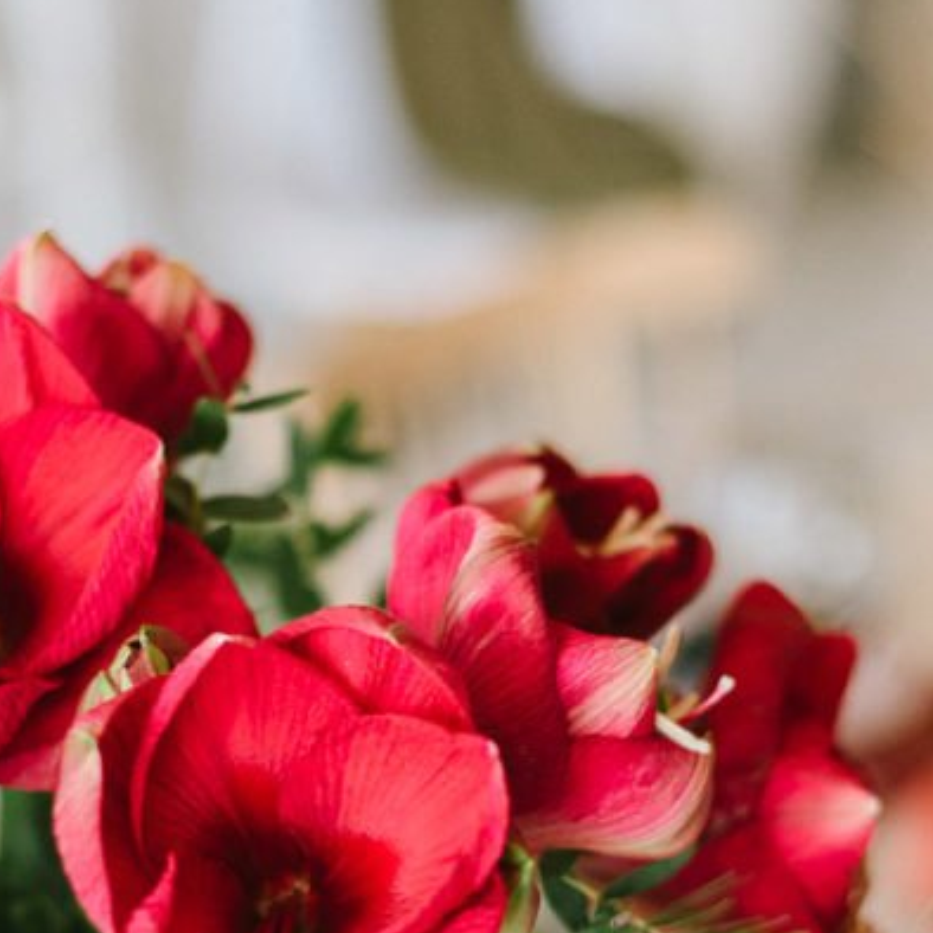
Distance (the surface at (3,477), the flower petal located at (486,633)): 169mm
the surface at (834,787) z-depth: 1178mm
the flower petal located at (486,633) distance from lens: 1104mm
the surface at (818,931) camera range: 1192mm
the surface at (3,477) depth from viewpoint: 1168mm
the surface at (581,924) camera distance: 1171mm
distance between the surface at (818,931) and the surface at (581,924): 79mm
